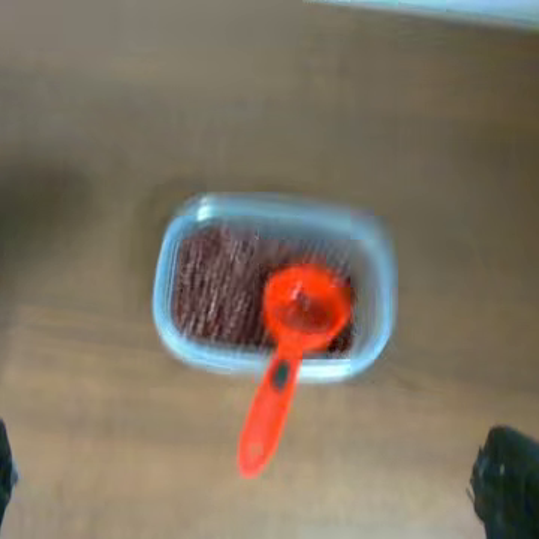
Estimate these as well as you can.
Query: How much lateral travel brings the tool tip in line with the scoop seen at (292,337)?
[A] left by 2.8 cm
[B] right by 2.8 cm
Result: [B]
Query: Find the depth of the scoop seen at (292,337).
[A] 61.8 cm
[B] 33.7 cm
Result: [B]
